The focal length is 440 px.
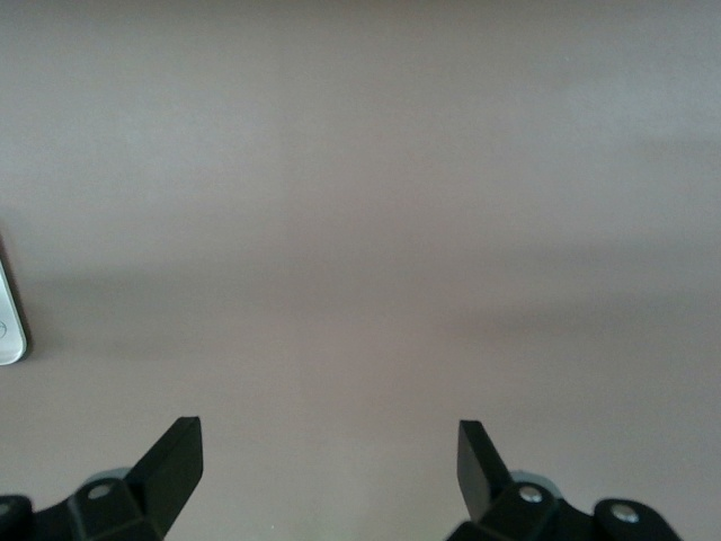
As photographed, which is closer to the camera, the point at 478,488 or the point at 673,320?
the point at 478,488

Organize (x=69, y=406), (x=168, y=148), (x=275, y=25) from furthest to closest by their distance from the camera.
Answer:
1. (x=69, y=406)
2. (x=168, y=148)
3. (x=275, y=25)

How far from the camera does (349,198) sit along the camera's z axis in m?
0.564

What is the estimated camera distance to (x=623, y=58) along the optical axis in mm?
514

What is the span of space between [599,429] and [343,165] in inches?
20.44

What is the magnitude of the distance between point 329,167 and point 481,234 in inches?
8.46

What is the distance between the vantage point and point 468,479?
0.446 ft

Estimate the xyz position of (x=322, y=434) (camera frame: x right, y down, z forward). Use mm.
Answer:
(-60, 239, 640)

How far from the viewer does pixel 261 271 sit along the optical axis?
1.936ft

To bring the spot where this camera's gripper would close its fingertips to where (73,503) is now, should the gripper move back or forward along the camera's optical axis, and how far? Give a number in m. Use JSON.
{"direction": "back", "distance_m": 0.063}

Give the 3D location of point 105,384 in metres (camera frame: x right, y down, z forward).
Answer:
(-0.380, 0.166, 0.637)

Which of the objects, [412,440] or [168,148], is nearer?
[168,148]

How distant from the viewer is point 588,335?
59.1cm

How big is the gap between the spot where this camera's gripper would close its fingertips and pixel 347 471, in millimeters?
545

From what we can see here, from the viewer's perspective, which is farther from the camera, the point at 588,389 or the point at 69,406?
the point at 69,406

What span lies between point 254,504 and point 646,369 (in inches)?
24.00

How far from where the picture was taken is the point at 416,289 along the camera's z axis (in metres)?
0.586

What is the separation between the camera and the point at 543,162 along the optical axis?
544 millimetres

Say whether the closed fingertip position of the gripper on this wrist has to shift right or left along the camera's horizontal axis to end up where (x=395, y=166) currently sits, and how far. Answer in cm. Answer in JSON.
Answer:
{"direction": "right", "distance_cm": 5.2}

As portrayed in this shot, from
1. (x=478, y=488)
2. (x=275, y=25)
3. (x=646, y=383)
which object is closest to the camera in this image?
(x=478, y=488)

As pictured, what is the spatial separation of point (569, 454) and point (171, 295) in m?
0.614

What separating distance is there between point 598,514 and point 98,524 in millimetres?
112

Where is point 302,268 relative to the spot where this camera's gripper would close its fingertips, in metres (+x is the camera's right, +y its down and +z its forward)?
(-0.071, -0.064, 0.423)

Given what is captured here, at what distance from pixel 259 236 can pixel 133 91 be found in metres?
0.238

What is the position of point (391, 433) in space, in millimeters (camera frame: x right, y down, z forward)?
(41, 235, 636)

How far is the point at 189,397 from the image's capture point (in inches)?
25.05

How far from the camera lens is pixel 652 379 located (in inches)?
23.65
